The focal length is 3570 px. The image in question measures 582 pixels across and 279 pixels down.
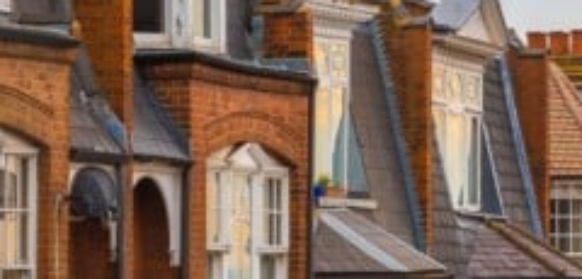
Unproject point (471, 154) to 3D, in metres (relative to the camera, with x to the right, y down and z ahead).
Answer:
(2.50, 0.20, 49.36)

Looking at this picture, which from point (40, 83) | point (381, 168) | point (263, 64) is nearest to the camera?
point (40, 83)

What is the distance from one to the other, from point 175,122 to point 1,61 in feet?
14.7

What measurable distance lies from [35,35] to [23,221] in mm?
1719

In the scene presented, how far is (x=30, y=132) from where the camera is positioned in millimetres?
31366

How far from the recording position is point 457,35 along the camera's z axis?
47950 millimetres

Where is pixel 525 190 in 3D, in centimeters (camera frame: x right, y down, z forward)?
(342, 74, 5204)

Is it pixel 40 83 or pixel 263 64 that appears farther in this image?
pixel 263 64

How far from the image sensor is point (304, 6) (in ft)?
124

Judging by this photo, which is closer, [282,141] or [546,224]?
[282,141]

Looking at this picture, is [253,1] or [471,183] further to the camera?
[471,183]

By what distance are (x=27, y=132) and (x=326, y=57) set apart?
11401mm

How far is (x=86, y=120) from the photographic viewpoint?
33420mm

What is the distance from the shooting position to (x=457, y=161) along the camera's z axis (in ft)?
159

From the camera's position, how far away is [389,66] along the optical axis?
151 ft

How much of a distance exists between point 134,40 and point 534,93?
18010 millimetres

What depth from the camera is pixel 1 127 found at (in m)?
31.1

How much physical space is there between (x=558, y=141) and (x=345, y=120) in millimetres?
11338

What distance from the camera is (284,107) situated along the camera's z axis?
37339 mm

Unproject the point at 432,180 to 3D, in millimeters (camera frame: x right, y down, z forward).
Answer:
(1851, 538, 46525)

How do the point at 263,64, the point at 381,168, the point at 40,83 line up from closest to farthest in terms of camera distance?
the point at 40,83, the point at 263,64, the point at 381,168

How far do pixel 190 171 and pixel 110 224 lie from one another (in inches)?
84.9

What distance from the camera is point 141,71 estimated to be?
116 ft
